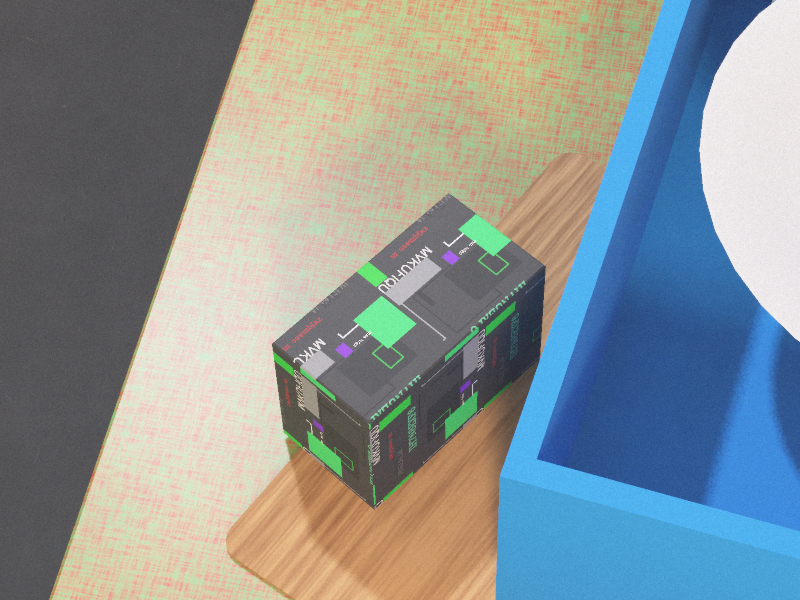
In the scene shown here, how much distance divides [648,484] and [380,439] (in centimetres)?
13.5

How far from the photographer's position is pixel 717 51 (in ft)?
3.735

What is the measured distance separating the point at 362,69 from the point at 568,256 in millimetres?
164

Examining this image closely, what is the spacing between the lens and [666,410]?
3.331ft

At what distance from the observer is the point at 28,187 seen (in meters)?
1.943

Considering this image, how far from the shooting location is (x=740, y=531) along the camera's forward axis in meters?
0.848

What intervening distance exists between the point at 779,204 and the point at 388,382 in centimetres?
20.4

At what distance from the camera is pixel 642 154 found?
0.968 meters

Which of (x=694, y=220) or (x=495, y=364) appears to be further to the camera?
(x=694, y=220)

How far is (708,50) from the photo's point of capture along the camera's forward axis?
44.84 inches

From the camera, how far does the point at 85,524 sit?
3.261ft

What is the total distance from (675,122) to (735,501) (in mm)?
210

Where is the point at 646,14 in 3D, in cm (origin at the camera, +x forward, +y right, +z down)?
(116.1, 13.4, -15.6)

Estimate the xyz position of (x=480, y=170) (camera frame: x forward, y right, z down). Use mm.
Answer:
(1104, 42, -67)

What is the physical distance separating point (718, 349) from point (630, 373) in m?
0.045

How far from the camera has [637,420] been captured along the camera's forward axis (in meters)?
1.013

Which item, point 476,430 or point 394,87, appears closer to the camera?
point 476,430

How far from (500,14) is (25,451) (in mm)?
779

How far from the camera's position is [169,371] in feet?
3.411

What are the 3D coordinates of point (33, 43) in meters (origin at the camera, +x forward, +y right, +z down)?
(2.039, -0.351, -0.245)

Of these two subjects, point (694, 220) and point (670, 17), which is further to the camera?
point (694, 220)
